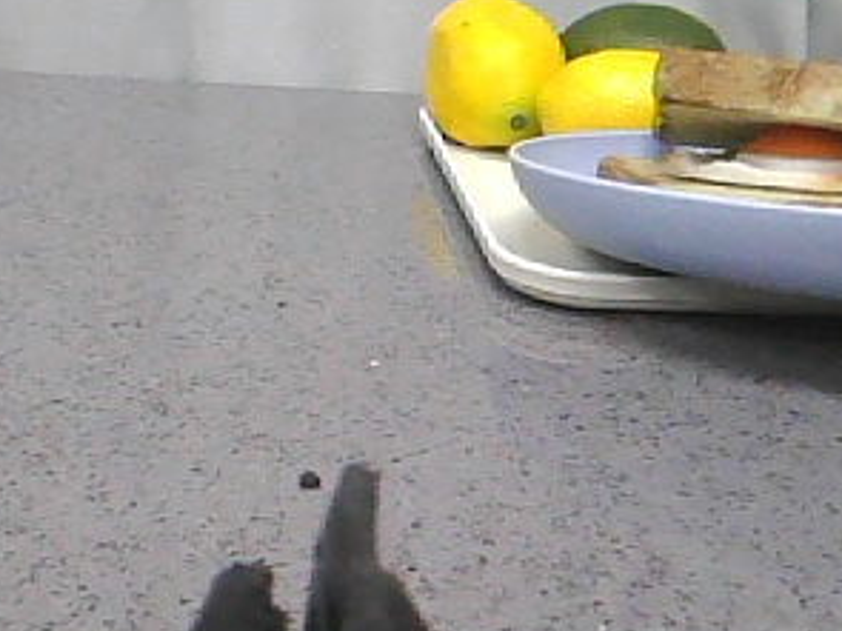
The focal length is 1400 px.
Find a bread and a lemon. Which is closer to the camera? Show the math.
Bread: pixel (723, 98), depth ≈ 46.2 cm
Lemon: pixel (495, 44), depth ≈ 62.6 cm
Comparison: 46.2 < 62.6
Closer to the camera: bread
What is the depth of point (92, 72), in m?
0.77
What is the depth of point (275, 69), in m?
0.78
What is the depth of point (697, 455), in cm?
37.0
